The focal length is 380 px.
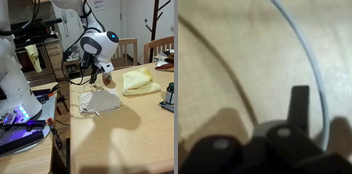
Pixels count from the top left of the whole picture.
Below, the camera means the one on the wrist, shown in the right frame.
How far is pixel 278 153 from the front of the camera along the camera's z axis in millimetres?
112

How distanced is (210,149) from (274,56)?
10.7 centimetres

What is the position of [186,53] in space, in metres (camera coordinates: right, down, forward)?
(-0.039, -0.017, 0.204)

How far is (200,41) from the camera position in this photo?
206 millimetres

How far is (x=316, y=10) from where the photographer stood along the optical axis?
220 millimetres

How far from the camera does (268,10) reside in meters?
0.215

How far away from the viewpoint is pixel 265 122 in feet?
0.620

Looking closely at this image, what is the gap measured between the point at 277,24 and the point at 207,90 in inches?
2.09

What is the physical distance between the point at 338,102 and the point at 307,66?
0.027 metres

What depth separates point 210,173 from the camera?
10.4cm

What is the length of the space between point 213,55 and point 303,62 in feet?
0.163

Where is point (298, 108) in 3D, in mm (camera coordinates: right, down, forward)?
(12, 8, 139)

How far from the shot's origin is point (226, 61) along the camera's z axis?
8.17 inches

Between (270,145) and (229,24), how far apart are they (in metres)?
0.109

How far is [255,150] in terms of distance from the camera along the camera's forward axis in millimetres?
122

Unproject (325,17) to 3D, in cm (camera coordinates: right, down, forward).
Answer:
(3.5, -4.1, 22.1)

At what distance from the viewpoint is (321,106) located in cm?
21.4
